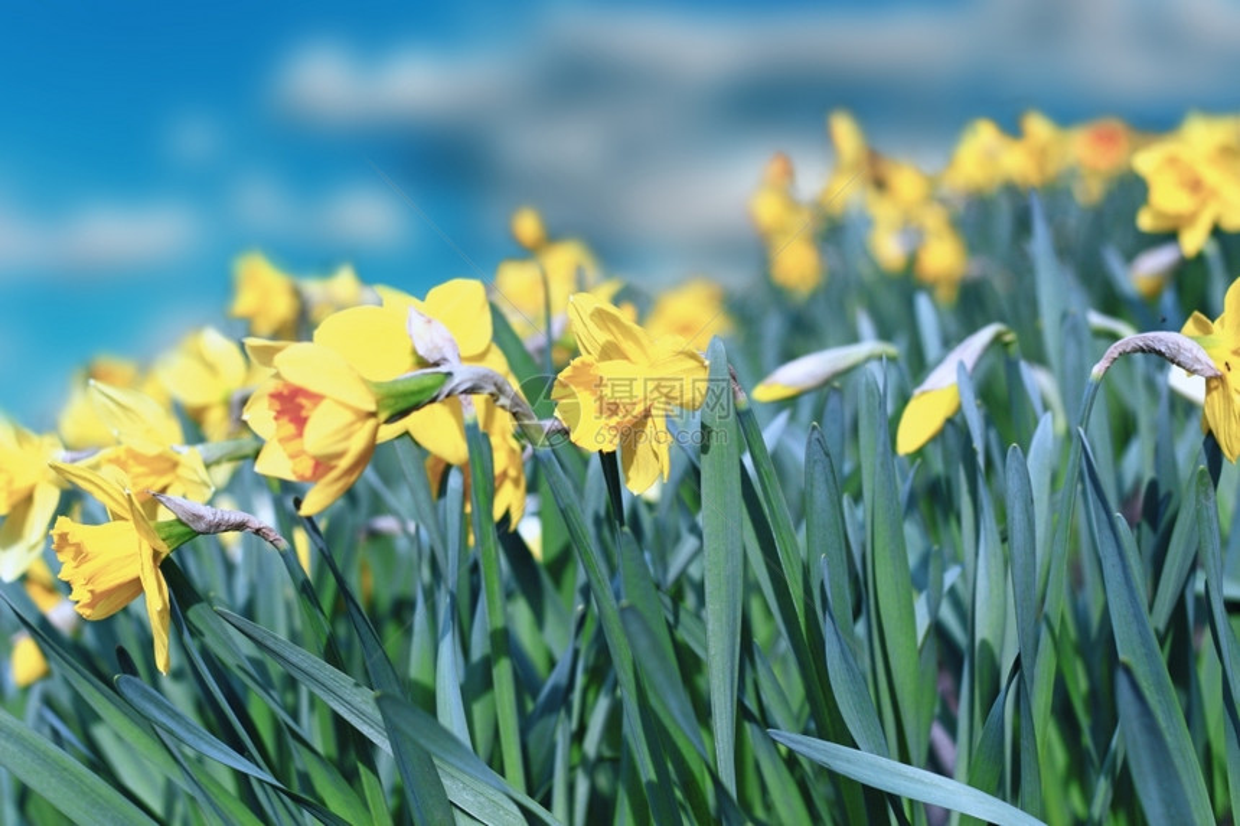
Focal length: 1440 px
(1) what is distance of the green leaf at 723,560 to the camera
Measure in millimetres. Roughly is fine. Return JSON.
Solution: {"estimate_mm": 472}
(2) What is the longest measurement of the dried petal sheath at 219,519? Measure in millimetres. Roughly is fine. Return JSON.
Solution: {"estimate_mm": 47}
(3) From the green leaf at 723,560, how far is the dried petal sheath at 219,519? Measure in millimetres. Roughly is fine. Return JSON.
Solution: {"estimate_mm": 164}
(4) What is the depth value of the green stem at 495,606? Measure in millimetres. Roughly is fine. Return JSON.
Solution: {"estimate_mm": 524}
(5) How far is the dried petal sheath at 219,519 from me, looking through this camera? Measure in millimetres. Roughly is fine. Return JSON.
Solution: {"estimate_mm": 469}
